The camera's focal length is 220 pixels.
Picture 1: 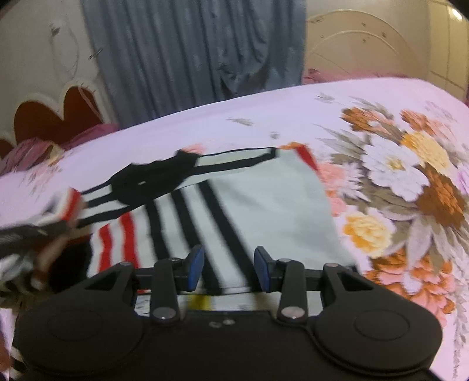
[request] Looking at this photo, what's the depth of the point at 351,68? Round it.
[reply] 139cm
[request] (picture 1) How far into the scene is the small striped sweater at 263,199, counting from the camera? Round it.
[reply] 25cm
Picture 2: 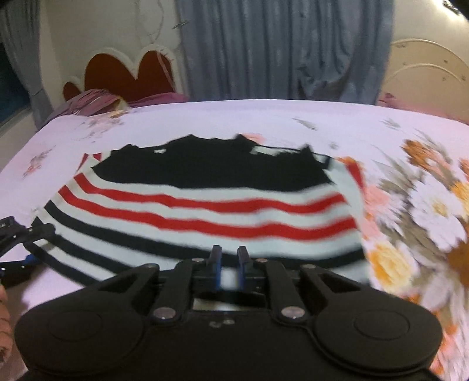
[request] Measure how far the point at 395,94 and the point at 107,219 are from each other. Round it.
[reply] 185cm
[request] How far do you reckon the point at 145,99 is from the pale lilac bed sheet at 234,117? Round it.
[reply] 147cm
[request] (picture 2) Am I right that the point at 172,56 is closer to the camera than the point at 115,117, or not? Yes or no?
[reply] No
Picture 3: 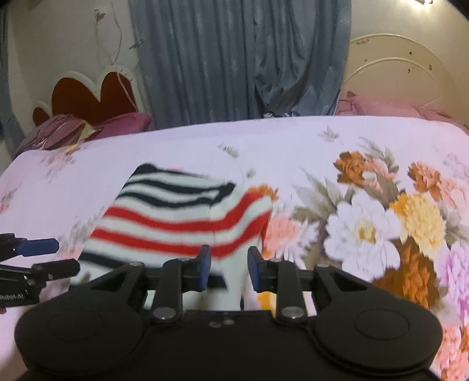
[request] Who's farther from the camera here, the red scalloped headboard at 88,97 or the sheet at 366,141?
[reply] The red scalloped headboard
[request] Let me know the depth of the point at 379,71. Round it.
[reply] 114cm
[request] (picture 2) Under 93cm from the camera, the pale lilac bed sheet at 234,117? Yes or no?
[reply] Yes
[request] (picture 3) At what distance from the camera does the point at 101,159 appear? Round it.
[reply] 48cm
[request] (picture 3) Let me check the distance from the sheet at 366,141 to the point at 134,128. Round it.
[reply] 143cm
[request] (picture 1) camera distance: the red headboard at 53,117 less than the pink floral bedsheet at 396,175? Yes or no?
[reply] No
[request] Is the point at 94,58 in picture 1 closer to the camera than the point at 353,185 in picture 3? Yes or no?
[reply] No
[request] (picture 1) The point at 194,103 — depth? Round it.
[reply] 142cm
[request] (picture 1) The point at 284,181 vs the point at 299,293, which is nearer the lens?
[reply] The point at 299,293
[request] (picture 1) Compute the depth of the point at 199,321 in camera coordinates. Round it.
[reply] 5cm
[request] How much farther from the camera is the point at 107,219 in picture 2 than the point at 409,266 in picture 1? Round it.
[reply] 9cm
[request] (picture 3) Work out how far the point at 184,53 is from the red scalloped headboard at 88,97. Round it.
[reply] 93cm
